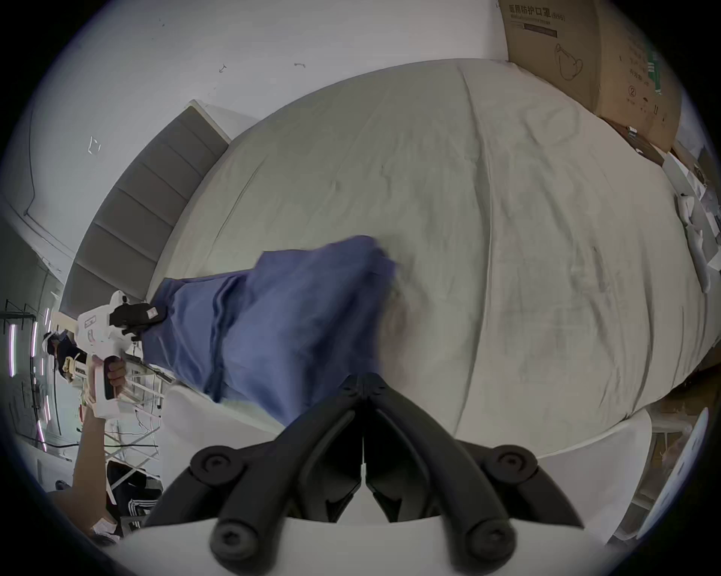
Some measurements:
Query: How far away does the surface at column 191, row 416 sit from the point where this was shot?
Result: The surface at column 191, row 416 sits about 23.1 centimeters away.
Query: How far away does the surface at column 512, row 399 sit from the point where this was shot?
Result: The surface at column 512, row 399 sits about 12.3 centimeters away.
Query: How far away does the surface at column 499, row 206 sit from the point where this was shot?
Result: The surface at column 499, row 206 sits about 18.7 centimeters away.
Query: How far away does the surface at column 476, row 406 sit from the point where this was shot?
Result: The surface at column 476, row 406 sits about 13.2 centimeters away.
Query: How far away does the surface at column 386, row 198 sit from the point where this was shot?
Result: The surface at column 386, row 198 sits about 24.4 centimeters away.
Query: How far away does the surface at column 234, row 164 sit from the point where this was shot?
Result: The surface at column 234, row 164 sits about 57.2 centimeters away.
